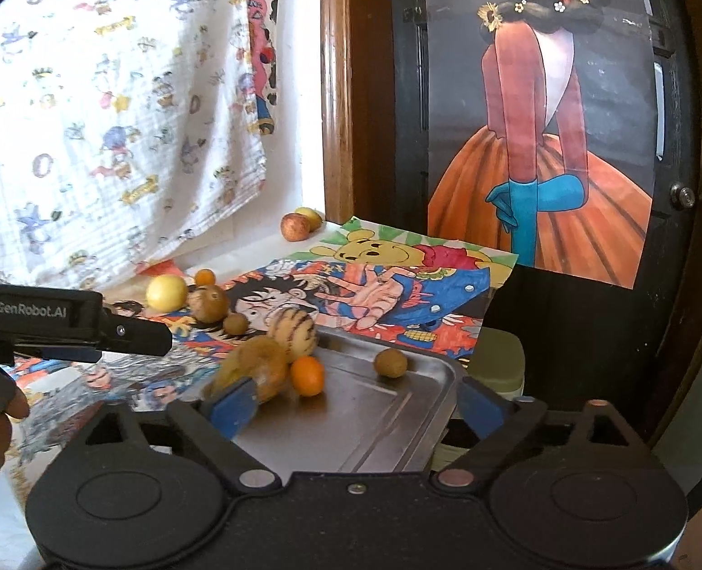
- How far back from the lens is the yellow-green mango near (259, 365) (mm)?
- about 255 mm
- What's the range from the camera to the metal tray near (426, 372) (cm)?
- about 28 cm
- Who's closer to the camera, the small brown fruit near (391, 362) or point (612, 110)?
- the small brown fruit near (391, 362)
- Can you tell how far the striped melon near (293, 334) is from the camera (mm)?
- about 297 mm
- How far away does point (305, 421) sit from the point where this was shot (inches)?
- about 10 in
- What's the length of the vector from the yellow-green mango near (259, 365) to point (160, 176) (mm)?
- about 379 mm
